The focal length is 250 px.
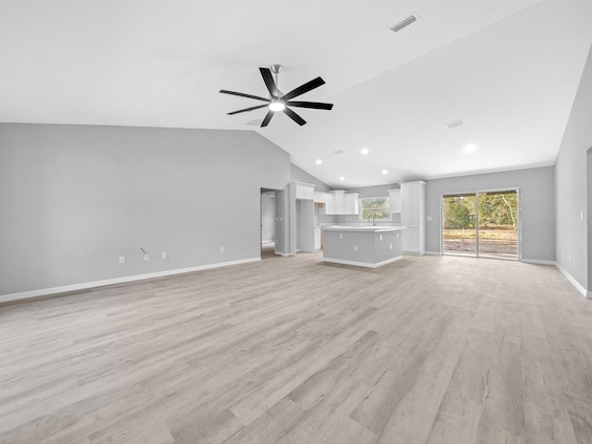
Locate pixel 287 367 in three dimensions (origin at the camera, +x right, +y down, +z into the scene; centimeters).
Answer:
(-7, 110, 188)

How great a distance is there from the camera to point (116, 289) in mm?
4045

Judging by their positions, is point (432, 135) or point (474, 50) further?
point (432, 135)

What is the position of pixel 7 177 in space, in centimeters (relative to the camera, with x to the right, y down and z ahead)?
(-431, -66, 356)

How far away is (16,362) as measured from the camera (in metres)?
1.97

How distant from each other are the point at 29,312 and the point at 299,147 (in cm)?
655

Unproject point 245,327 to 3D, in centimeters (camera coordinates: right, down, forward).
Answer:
(-53, 110, 257)

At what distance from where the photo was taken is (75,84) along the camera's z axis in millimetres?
3022

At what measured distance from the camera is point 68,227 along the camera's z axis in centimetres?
401

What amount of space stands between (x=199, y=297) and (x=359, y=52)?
3.98 m

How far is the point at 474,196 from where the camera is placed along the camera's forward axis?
300 inches

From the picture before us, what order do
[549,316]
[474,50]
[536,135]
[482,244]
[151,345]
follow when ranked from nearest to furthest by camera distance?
[151,345] → [549,316] → [474,50] → [536,135] → [482,244]

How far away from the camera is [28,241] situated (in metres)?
3.70

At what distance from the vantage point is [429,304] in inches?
130

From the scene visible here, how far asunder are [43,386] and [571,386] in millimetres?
3570

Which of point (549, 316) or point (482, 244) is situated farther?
point (482, 244)

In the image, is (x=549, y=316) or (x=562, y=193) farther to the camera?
(x=562, y=193)

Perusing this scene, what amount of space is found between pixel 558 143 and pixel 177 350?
8045mm

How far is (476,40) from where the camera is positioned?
326cm

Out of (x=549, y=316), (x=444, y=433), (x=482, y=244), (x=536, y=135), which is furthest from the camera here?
(x=482, y=244)

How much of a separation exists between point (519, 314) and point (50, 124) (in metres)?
7.16

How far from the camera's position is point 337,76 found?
379 cm

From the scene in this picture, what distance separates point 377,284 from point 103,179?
5198 millimetres
